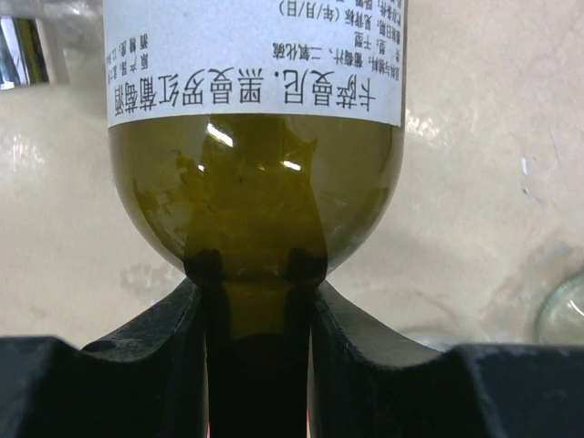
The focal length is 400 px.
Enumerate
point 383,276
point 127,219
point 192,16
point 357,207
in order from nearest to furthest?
1. point 192,16
2. point 357,207
3. point 127,219
4. point 383,276

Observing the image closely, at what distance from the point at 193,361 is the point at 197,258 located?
0.02 meters

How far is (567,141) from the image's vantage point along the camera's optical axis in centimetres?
21.7

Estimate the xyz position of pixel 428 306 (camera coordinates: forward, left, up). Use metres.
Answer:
(0.242, -0.081, -0.052)

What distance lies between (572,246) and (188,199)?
24.0 cm

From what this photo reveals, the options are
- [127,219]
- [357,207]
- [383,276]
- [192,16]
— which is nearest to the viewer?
[192,16]

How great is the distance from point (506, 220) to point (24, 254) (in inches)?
10.62

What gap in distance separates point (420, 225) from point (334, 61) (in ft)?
0.54

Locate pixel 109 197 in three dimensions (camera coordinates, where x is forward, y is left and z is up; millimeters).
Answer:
(204, 97, 11)

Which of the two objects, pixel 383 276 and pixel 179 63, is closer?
pixel 179 63

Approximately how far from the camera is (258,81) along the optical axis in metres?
0.07

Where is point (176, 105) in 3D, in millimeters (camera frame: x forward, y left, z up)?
(74, 22, 21)

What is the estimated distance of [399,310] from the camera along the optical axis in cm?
24.1

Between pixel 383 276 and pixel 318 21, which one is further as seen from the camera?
pixel 383 276

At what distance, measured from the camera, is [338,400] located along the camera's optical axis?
2.94 inches

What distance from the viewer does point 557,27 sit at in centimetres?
19.8

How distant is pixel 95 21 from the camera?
17.7 cm

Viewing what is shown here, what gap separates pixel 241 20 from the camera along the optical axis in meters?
0.07

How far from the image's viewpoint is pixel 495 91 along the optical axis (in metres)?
0.20

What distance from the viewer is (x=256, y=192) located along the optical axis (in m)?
0.08

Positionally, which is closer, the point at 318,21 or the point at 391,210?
the point at 318,21

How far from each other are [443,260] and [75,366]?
0.22 m

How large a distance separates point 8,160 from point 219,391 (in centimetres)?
17.2
